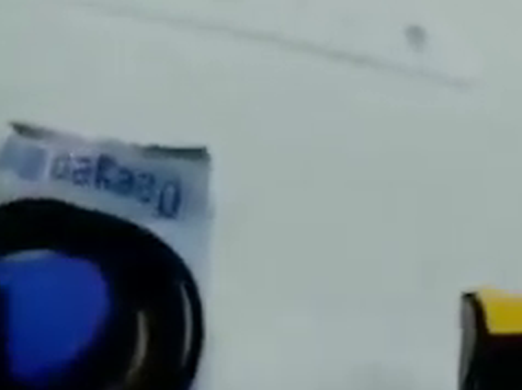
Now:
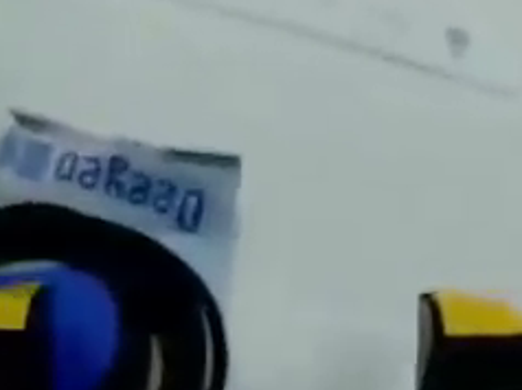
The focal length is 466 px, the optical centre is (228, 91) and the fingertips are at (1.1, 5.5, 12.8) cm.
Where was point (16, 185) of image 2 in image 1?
[17, 185]
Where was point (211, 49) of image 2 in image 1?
[190, 61]
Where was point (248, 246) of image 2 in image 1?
[224, 229]
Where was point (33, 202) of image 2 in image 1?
[34, 198]
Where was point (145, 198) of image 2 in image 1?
[130, 189]
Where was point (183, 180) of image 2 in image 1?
[161, 173]
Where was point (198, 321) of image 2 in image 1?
[178, 294]
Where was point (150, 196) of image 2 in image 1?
[134, 187]
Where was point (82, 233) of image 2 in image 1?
[75, 223]
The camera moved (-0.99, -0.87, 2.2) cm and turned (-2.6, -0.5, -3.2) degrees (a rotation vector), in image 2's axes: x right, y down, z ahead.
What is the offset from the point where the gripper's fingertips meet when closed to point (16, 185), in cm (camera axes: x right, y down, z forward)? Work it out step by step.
In image 1: (17, 185)
Lens distortion: large, but it mostly cancels out here
Corrected for the turn = (17, 185) rotated by (2.6, 0.5, 3.2) degrees = (19, 151)
Parallax in y = 151 - 185 = -34 px
Pixels from centre = 151 - 91 = 60 px
Depth = (focal length · move down - pixels from centre · move ahead) / parallax = (466 · (-0.87) - 60 · 2.2) / (-34) = (-405.42 - 132) / (-34) = -537.42 / (-34) = 15.8 cm
Right of the camera ≈ -7.9 cm
Down from the camera ≈ 3.5 cm
Offset = (right, down, depth) - fingertips = (-7.9, 3.5, 15.8) - (1.1, 5.5, 12.8) = (-9.0, -2.0, 3.0) cm
Between the fingers? no
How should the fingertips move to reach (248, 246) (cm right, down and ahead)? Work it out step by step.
In image 1: (224, 229)
Lens distortion: small
Corrected for the turn = (224, 229) rotated by (2.6, 0.5, 3.2) degrees = (221, 206)
Parallax in y = 206 - 246 = -40 px
Pixels from centre = 206 - 91 = 115 px
Depth = (focal length · move down - pixels from centre · move ahead) / parallax = (466 · (-0.87) - 115 · 2.2) / (-40) = (-405.42 - 253) / (-40) = -658.42 / (-40) = 16.5 cm
Right of the camera ≈ 0.7 cm
Down from the camera ≈ 5.7 cm
Offset = (right, down, depth) - fingertips = (0.7, 5.7, 16.5) - (1.1, 5.5, 12.8) = (-0.4, 0.2, 3.7) cm
Between the fingers? no
